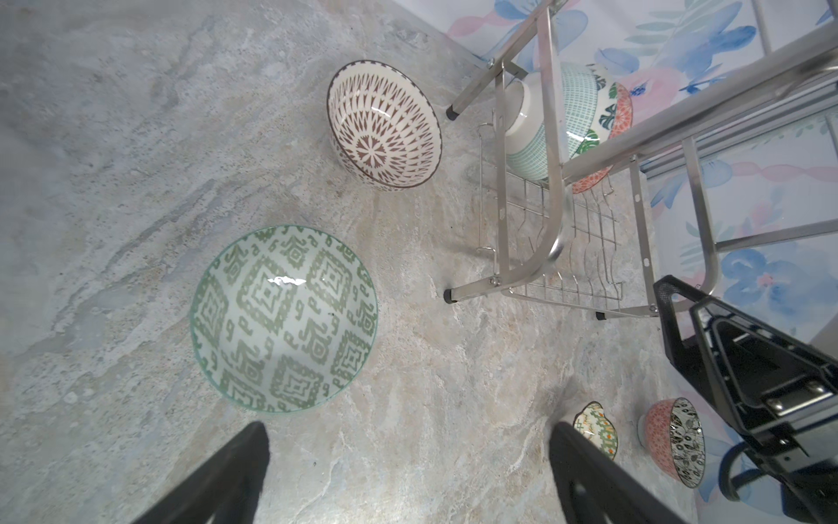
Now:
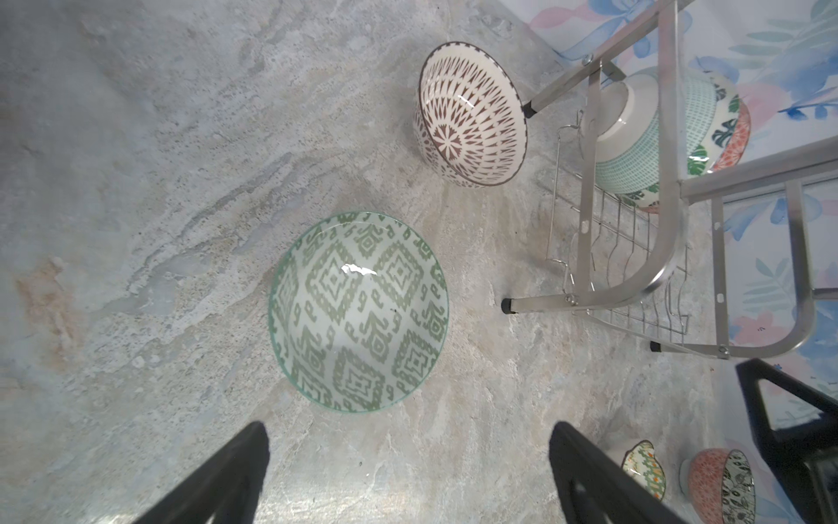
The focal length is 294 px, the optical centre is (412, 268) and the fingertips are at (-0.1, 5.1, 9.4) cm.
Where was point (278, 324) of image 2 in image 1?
[204, 340]
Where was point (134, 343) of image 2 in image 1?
[64, 380]
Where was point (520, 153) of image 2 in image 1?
[437, 154]
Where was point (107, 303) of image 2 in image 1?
[31, 345]
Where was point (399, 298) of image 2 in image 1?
[335, 301]
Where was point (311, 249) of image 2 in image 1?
[235, 267]
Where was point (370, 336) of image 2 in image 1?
[310, 341]
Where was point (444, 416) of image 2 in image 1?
[396, 407]
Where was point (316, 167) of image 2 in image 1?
[241, 189]
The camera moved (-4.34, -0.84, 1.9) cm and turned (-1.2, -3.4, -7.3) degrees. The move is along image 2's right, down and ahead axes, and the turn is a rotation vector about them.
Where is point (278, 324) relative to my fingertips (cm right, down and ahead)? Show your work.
Same point in image 1: (204, 340)
Lens distortion: small
With the camera's turn undone = (204, 340) rotated by (1.2, 3.4, 7.3) degrees = (223, 306)
Disparity in x = 223 - 278 = -55 px
Pixels from centre = 223 - 412 = -189 px
Depth = (focal length * move right - pixels from centre * move ahead) / disparity = (294 * (-4.34) - (-189) * 1.9) / (-55) = (-1275.96 - (-359.1)) / (-55) = -916.86 / (-55) = 16.7 cm
Right of the camera: about -7.6 cm
Down from the camera: about 3.0 cm
Offset = (right, down, depth) - fingertips = (-7.6, 3.0, 16.7) - (-0.1, 5.1, 9.4) = (-7.5, -2.1, 7.3) cm
Would closing now pinch that exact spot? no
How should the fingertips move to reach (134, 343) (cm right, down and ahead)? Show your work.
Same point in image 1: (64, 380)
Lens distortion: small
With the camera's turn undone = (64, 380) rotated by (1.2, 3.4, 7.3) degrees = (95, 325)
Disparity in x = 95 - 134 = -39 px
Pixels from centre = 95 - 412 = -317 px
Depth = (focal length * move right - pixels from centre * move ahead) / disparity = (294 * (-4.34) - (-317) * 1.9) / (-39) = (-1275.96 - (-602.3)) / (-39) = -673.66 / (-39) = 17.3 cm
Right of the camera: about -16.4 cm
Down from the camera: about 4.1 cm
Offset = (right, down, depth) - fingertips = (-16.4, 4.1, 17.3) - (-0.1, 5.1, 9.4) = (-16.3, -1.0, 7.9) cm
Would closing now pinch that exact spot? no
